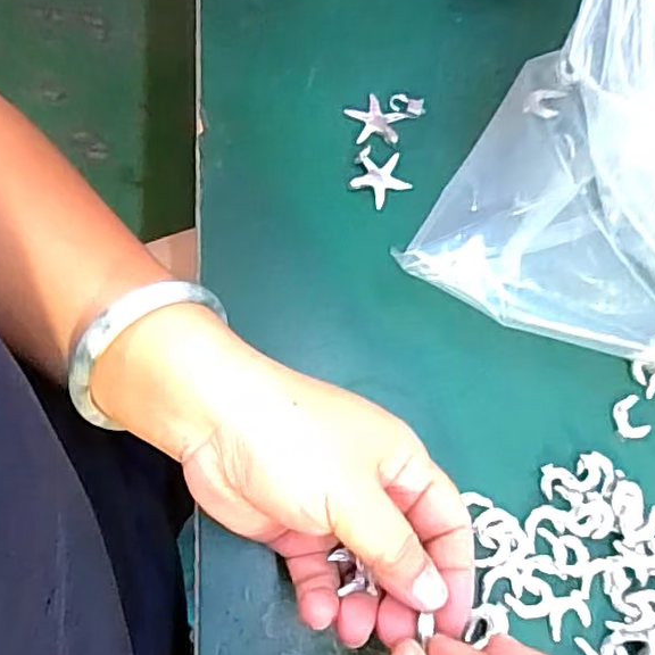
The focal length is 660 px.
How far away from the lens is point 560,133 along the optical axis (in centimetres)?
30.9

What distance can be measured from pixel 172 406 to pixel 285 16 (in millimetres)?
231

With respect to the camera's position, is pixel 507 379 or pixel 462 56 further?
pixel 462 56

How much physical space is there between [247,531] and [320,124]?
8.05 inches

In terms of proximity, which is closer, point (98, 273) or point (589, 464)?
point (98, 273)

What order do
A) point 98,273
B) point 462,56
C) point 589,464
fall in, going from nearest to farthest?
point 98,273 < point 589,464 < point 462,56

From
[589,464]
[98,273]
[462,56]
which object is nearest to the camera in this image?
[98,273]

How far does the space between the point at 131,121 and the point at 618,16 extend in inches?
40.50

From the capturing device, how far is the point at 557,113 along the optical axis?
316 mm

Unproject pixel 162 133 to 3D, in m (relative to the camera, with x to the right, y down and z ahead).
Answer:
(-0.295, -0.330, 1.150)

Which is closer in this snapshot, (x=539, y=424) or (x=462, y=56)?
(x=539, y=424)

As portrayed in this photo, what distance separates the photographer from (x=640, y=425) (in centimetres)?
31.3

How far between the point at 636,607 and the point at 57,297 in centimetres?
26.8

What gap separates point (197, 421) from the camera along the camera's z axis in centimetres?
22.3

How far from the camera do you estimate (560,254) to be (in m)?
0.330

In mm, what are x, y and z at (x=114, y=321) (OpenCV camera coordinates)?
(-76, -1, 225)

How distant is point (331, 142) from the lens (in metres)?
0.337

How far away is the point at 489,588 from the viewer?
0.279 m

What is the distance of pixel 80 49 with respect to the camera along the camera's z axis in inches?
46.38

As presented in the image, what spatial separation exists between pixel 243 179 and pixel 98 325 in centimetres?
13.0

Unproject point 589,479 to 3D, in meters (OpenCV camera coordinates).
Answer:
(0.113, 0.069, 0.298)

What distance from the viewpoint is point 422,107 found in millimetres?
349

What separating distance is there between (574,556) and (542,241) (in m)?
0.143
